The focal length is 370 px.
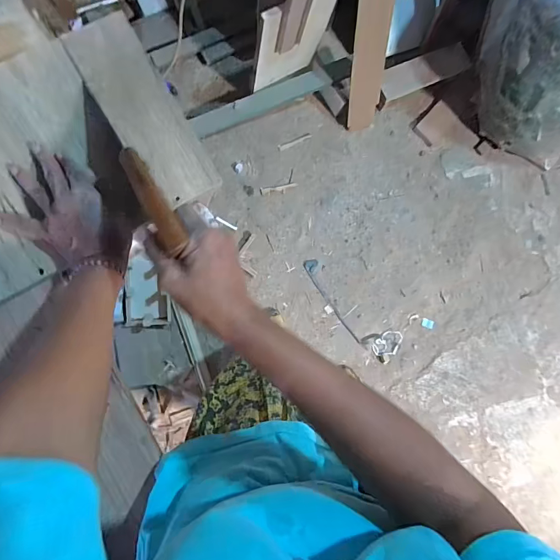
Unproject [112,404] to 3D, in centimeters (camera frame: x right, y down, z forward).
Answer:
(-18.1, 13.5, 40.4)

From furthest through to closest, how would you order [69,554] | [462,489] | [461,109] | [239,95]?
[461,109] > [239,95] > [462,489] > [69,554]

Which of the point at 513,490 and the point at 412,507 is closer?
the point at 412,507

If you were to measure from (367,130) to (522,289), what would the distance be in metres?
0.780

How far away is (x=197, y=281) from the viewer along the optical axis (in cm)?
28.7

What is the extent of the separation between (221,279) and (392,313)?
1.045 m

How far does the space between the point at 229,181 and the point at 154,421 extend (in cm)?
77.0

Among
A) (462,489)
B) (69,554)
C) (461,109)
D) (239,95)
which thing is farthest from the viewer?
(461,109)

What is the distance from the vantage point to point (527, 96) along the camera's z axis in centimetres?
109.7

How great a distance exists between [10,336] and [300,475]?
0.327 meters

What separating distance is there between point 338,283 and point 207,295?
970 mm

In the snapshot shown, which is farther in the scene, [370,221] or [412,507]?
[370,221]

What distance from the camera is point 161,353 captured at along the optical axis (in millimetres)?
1104

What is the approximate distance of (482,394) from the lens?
124.2 cm

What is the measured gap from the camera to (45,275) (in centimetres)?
39.1

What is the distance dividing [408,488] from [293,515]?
8.3cm

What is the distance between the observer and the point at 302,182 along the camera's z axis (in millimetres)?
1246

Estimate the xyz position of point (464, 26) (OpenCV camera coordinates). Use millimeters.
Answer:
(627, -859, 1264)

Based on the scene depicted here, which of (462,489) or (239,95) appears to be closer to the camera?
(462,489)

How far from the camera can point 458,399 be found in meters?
1.231

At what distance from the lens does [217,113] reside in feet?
3.773

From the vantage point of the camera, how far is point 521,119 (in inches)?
46.16

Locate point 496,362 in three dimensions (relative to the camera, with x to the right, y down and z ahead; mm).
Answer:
(734, 281, 1264)
